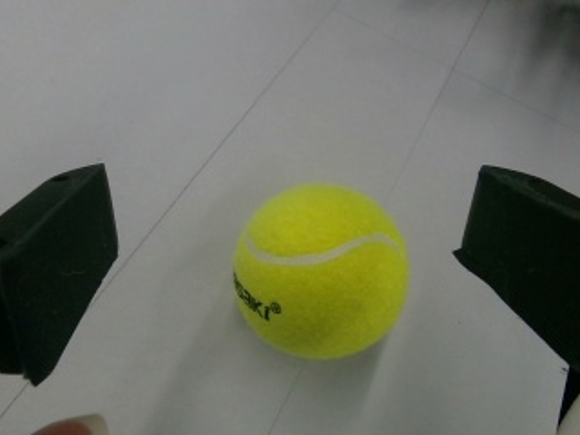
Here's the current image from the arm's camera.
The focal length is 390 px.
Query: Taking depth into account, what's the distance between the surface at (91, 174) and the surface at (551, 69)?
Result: Roughly 32.2 cm.
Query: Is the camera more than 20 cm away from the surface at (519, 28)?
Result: Yes.
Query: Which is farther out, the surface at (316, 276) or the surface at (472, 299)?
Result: The surface at (472, 299) is the more distant one.
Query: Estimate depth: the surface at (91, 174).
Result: The camera is 7.9 cm from the surface at (91, 174).
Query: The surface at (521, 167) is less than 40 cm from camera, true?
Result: Yes.
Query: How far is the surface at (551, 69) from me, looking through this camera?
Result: Close to 28.8 cm.
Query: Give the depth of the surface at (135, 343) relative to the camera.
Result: Maybe 16.2 cm.
